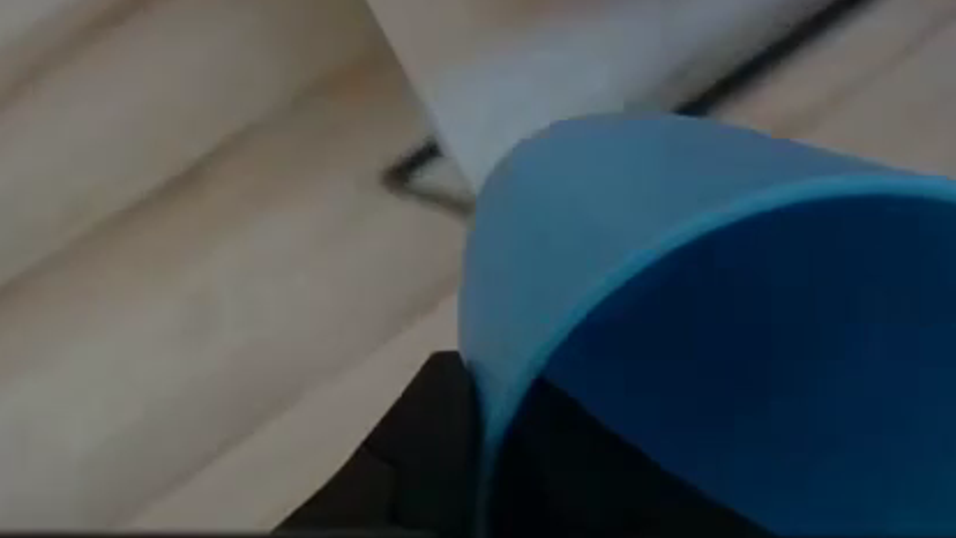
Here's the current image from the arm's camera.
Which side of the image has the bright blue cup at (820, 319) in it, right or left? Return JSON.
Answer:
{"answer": "right"}
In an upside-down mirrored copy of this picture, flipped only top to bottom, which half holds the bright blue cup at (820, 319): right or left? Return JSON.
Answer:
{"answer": "right"}
